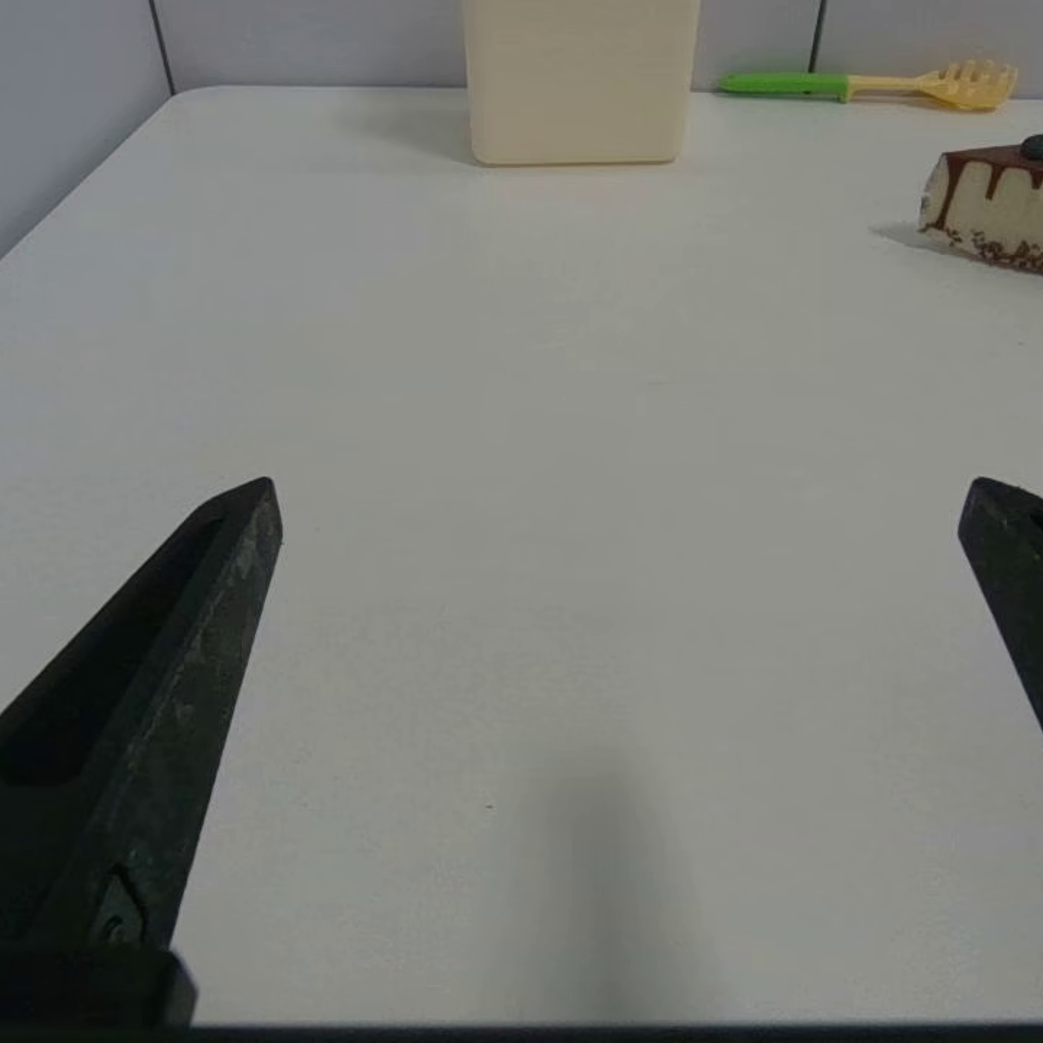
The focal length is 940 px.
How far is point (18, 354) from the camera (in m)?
0.340
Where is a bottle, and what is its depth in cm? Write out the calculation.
Pixel: (578, 63)
Opposite edges: (468, 82), (690, 82)
Size in pixels = 690 - 468 = 222 px
Actual size ≈ 10.8 cm
Distance from the camera = focal length · actual size / size in pixels = 940 · 10.8 / 222 = 45.7 cm
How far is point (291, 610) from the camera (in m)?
0.243
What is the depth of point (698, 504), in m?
0.275
